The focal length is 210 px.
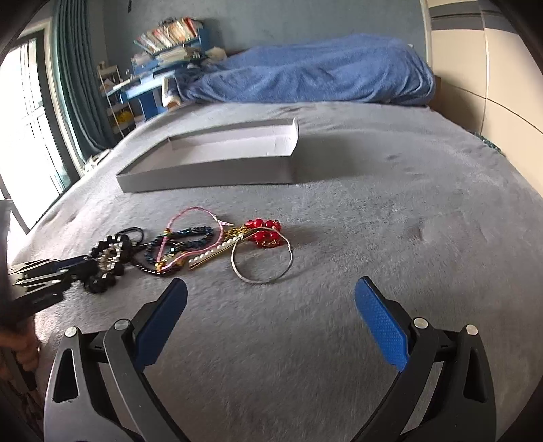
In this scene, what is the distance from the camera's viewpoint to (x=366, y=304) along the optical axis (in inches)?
3.68

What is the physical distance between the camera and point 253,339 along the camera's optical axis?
11.7cm

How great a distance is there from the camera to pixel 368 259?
0.505 ft

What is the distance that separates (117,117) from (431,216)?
8.187 feet

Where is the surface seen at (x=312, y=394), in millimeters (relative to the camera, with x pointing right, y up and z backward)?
(24, -94, -85)

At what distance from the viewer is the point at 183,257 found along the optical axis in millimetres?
173

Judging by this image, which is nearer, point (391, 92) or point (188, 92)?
point (391, 92)

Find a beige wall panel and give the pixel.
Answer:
(492,85)

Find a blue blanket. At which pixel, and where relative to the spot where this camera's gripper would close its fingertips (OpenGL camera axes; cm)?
(316,75), offset (21.2, 70.4, -62.7)

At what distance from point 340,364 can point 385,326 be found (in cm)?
4.7

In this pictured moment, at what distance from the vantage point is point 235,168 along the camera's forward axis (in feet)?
0.80

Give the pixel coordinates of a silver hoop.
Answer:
[261,260]

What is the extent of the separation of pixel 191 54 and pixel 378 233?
5.047 ft

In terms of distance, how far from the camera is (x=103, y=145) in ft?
4.80

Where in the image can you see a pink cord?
(189,218)

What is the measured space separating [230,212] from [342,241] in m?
0.12

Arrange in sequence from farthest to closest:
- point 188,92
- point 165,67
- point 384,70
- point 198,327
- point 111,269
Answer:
point 165,67, point 188,92, point 384,70, point 111,269, point 198,327

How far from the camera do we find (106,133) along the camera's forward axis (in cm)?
148.9

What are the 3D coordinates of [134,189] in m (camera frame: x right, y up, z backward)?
(-0.221, 0.055, -0.289)

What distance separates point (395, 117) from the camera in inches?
19.75

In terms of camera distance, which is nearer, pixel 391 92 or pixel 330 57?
pixel 391 92
